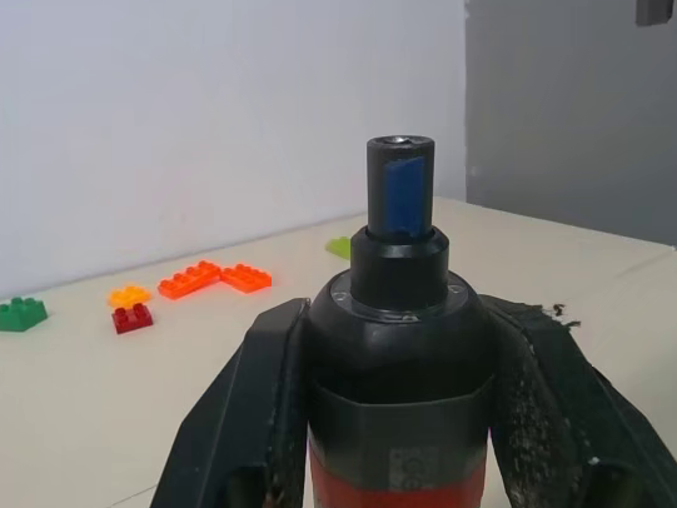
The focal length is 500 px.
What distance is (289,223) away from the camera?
0.736 meters

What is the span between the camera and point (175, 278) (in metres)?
0.544

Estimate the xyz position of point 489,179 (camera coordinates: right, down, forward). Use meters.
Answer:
(0.261, -0.128, 0.849)

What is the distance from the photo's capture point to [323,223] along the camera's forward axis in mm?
762

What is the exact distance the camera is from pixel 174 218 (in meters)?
0.646

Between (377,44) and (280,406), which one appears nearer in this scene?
(280,406)

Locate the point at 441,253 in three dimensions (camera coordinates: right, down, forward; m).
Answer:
(0.016, 0.000, 0.078)

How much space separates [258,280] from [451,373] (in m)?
0.467

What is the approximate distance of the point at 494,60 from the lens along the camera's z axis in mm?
789

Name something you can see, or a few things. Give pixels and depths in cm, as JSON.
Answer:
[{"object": "black barrel", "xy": [399, 392], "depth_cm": 7.3}]

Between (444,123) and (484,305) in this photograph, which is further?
(444,123)

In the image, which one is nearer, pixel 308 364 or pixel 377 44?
pixel 308 364

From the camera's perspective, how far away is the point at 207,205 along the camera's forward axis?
2.182ft

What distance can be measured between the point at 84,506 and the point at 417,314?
261 millimetres

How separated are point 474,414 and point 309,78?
678 millimetres

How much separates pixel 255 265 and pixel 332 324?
1.760ft

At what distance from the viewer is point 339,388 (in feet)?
0.251

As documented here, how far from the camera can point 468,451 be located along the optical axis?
3.13 inches
